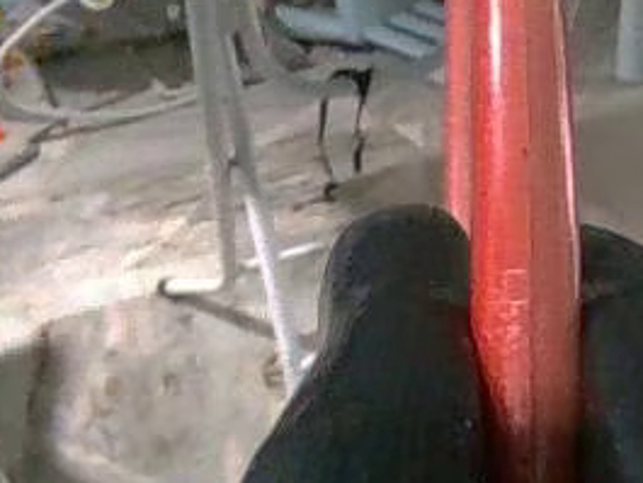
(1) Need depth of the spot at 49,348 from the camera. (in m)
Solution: The depth is 1.397 m.
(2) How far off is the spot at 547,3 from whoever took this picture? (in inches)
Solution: Roughly 3.5 in.
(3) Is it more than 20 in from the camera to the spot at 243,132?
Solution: yes
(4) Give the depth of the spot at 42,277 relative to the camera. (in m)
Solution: It's about 1.537 m away.
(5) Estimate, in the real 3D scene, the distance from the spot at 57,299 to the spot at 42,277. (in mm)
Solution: Best guess: 64 mm.
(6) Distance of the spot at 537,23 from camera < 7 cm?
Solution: no
